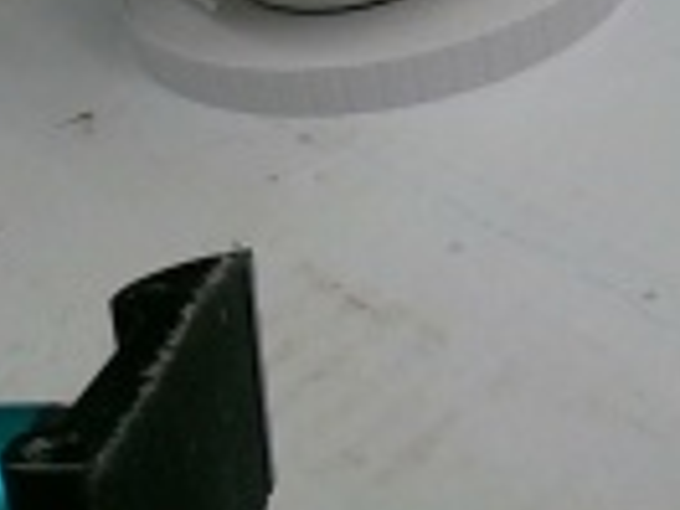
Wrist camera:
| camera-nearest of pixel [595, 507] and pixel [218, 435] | pixel [218, 435] |
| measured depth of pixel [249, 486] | 0.105 metres |
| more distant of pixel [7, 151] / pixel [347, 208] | pixel [7, 151] |
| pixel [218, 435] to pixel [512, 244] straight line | 0.173 metres |
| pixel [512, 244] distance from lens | 0.263 metres |
